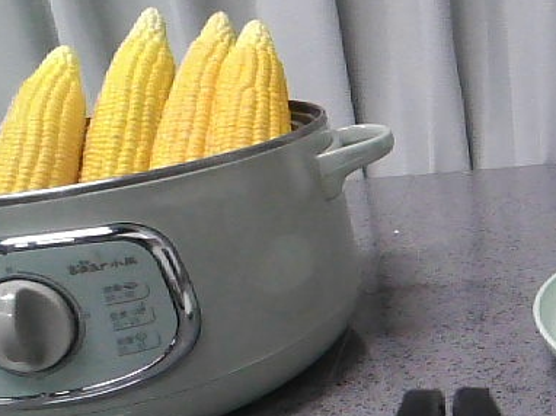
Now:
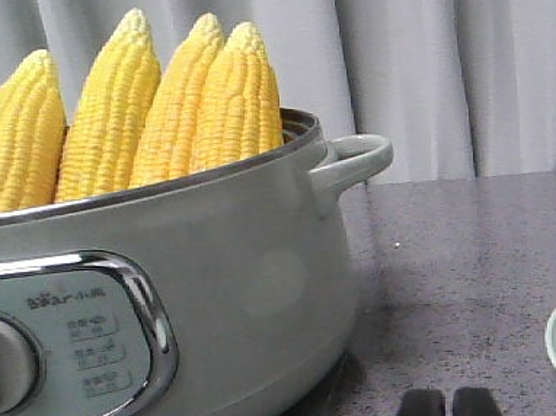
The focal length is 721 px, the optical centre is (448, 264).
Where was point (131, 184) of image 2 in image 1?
[152, 168]
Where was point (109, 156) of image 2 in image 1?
[130, 144]
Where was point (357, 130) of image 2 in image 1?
[358, 122]
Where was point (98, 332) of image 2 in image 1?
[131, 296]
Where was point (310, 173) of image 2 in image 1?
[318, 158]
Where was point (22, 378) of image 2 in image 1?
[63, 338]
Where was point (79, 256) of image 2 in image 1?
[111, 228]
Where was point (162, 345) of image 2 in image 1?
[187, 311]
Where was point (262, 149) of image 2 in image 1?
[273, 136]
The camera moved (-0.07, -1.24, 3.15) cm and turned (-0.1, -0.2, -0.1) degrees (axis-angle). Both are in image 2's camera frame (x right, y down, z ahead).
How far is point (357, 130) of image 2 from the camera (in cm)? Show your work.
Same point in image 1: (358, 122)
Lens distortion: small
Corrected for the turn = (358, 122) rotated by (0.1, 0.2, 0.1) degrees = (361, 121)
Disparity in y = 121 - 130 = -9 px, too small to triangulate
Depth ≈ 78.4 cm
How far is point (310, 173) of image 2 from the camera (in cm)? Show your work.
Same point in image 1: (318, 158)
Lens distortion: small
Corrected for the turn = (318, 158) rotated by (0.1, 0.2, 0.1) degrees = (321, 157)
Disparity in y = 157 - 173 = -16 px
Pixels from centre = 157 - 264 = -107 px
Depth = (focal length × move down - pixels from centre × move ahead) / disparity = (721 × (-1.24) - (-107) × 3.15) / (-16) = (-894.04 - (-337.05)) / (-16) = -556.99 / (-16) = 34.8 cm
